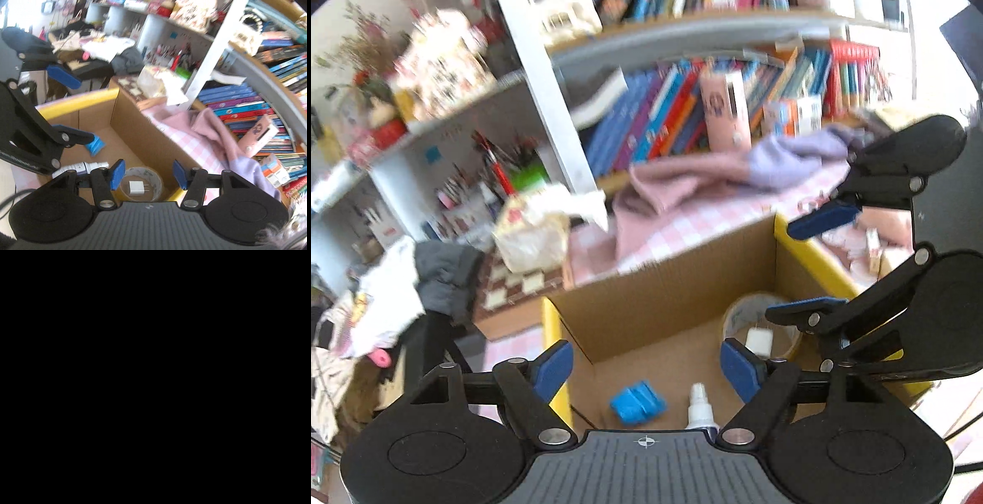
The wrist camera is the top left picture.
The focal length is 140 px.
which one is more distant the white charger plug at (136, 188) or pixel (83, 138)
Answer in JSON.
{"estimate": "white charger plug at (136, 188)"}
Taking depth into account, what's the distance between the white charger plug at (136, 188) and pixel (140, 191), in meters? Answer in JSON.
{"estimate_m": 0.010}
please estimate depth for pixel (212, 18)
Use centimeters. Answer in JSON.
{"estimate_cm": 36.6}
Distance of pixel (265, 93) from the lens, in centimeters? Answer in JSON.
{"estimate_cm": 48.3}
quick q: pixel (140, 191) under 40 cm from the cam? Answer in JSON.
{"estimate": true}
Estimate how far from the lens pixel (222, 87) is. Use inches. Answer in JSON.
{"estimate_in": 19.8}
